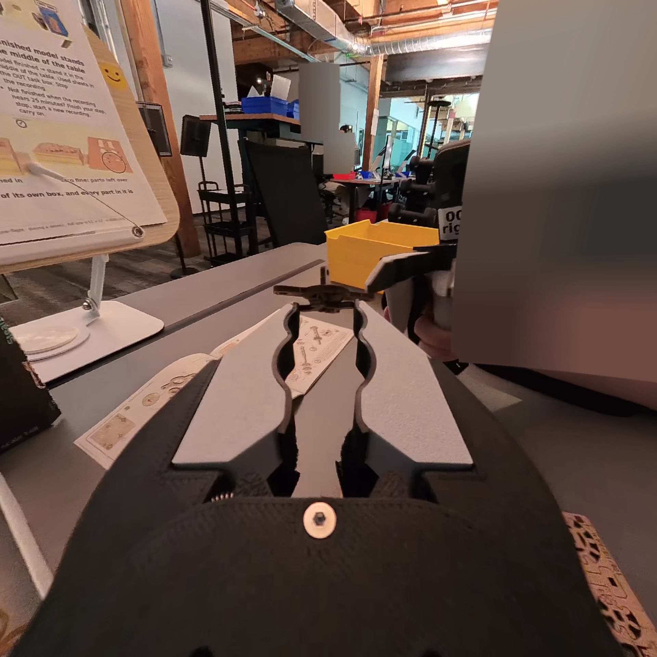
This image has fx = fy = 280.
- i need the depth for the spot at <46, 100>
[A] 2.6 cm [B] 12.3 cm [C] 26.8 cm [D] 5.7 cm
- C
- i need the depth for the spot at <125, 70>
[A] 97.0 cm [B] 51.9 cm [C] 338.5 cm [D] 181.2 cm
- C
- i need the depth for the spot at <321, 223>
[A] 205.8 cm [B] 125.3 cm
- B
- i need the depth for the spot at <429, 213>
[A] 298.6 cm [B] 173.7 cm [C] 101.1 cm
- C
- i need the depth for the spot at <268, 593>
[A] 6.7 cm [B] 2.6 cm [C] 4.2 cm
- C
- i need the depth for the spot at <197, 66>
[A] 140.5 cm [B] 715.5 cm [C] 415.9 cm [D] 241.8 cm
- C
